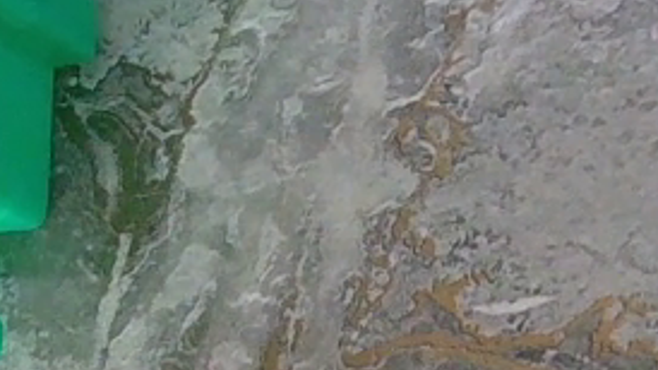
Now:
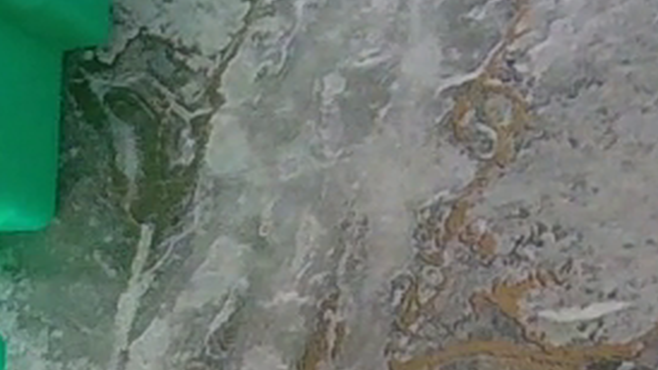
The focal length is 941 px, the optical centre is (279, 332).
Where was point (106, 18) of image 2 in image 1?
[92, 43]
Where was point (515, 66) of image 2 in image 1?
[451, 89]
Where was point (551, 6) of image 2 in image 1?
[483, 36]
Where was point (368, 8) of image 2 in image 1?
[323, 39]
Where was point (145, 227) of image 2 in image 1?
[123, 236]
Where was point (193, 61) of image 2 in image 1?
[167, 86]
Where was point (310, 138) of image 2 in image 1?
[272, 154]
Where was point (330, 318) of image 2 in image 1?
[289, 315]
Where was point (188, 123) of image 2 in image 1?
[163, 142]
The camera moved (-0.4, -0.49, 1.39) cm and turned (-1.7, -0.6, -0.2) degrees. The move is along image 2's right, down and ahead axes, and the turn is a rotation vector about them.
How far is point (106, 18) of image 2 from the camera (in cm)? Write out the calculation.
In image 1: (92, 43)
Lens distortion: small
With the camera's turn undone = (92, 43) rotated by (1.7, 0.6, 0.2) degrees = (102, 12)
Shift in y = 12 - 18 = -6 px, too small to triangulate
Depth by eye: about 14.2 cm
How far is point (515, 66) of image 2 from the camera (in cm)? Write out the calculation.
In image 1: (451, 89)
Lens distortion: small
With the camera's turn undone = (451, 89) rotated by (1.7, 0.6, 0.2) degrees = (464, 59)
Shift in x = 464 - 515 = -51 px
Pixels from centre = 464 - 279 = 185 px
Depth = (focal length * move right - pixels from centre * move ahead) / shift = (941 * (-0.4) - 185 * 1.39) / (-51) = (-376.4 - 257.15) / (-51) = -633.55 / (-51) = 12.4 cm
